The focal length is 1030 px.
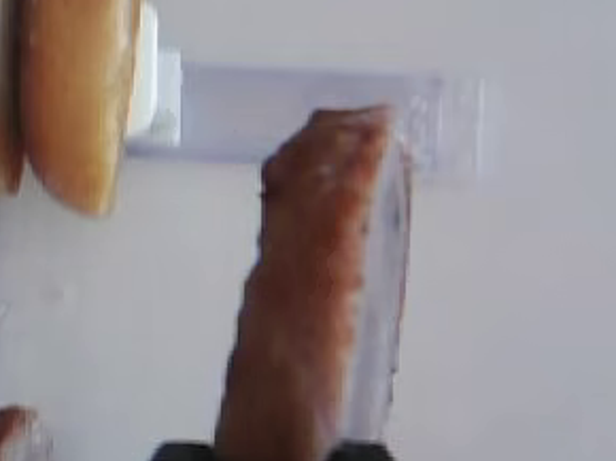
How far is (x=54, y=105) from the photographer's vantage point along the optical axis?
0.868 ft

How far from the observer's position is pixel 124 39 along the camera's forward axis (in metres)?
0.261

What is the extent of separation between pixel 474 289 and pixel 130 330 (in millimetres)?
117

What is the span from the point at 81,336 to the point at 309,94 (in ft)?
0.369

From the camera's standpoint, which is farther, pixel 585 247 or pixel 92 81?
pixel 585 247

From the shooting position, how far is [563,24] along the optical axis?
36.6cm

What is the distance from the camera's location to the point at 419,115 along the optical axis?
1.176ft

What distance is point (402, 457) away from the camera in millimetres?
346

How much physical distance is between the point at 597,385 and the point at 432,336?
5.8 centimetres

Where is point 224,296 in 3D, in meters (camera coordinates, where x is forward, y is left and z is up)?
(0.349, 0.028, -0.022)

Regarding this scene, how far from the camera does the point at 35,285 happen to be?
13.66 inches

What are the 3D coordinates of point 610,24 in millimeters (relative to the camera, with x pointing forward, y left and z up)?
(367, -104, 70)

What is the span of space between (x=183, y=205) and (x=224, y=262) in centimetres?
2.4

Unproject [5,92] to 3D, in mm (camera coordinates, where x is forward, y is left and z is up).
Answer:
(267, 78, 35)

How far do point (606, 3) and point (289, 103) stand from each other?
0.375 ft

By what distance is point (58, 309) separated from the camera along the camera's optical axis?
1.137ft

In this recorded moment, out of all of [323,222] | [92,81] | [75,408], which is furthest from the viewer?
[75,408]

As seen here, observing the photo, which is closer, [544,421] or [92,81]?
[92,81]

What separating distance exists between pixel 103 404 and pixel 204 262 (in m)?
0.059

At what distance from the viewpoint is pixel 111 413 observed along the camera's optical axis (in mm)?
343

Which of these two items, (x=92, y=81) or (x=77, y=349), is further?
(x=77, y=349)

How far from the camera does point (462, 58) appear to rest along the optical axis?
362 mm

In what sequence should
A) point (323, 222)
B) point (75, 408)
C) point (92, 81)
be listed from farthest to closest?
point (75, 408) > point (92, 81) > point (323, 222)
